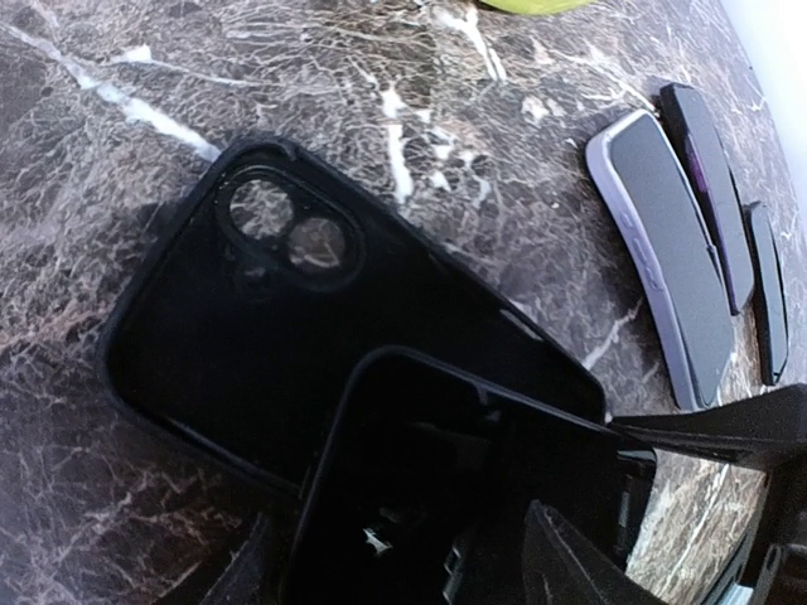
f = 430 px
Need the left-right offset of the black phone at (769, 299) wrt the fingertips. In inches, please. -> Right by 11.7 inches
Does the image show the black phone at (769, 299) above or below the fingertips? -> Above
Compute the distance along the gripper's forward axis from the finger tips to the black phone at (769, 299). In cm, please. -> Around 17.3 centimetres
